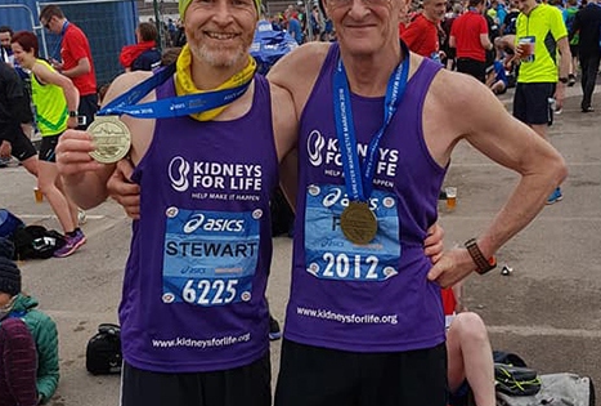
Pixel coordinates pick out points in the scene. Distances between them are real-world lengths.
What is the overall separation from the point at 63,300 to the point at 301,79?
368cm

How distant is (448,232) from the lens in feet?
20.6

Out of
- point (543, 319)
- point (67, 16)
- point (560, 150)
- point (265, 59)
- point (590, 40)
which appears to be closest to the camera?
point (543, 319)

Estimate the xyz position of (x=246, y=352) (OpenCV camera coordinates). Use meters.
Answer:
(-0.16, 0.43, 2.09)

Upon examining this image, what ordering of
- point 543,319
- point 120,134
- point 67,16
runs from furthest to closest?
1. point 67,16
2. point 543,319
3. point 120,134

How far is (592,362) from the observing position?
12.9 feet

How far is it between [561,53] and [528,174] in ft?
18.5

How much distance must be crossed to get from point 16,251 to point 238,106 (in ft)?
15.4

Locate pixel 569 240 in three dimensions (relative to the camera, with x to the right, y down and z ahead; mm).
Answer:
(2171, 301, 5901)

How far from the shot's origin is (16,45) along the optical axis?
20.6 ft

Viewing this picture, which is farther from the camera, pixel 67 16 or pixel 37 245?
pixel 67 16

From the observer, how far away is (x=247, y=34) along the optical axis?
80.2 inches

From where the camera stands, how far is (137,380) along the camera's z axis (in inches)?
81.6

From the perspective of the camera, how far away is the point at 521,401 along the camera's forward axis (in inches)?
132

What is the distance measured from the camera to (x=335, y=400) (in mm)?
2064

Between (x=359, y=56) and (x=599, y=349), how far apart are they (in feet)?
9.29

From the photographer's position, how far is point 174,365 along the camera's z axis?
203 centimetres

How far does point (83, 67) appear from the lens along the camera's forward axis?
7.53 m

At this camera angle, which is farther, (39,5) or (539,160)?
(39,5)

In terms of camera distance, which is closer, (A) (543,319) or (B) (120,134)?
(B) (120,134)

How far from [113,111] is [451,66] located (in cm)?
1364

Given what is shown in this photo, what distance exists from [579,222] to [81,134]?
210 inches

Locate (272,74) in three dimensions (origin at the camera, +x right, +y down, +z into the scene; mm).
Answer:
(-87, -394, 2199)
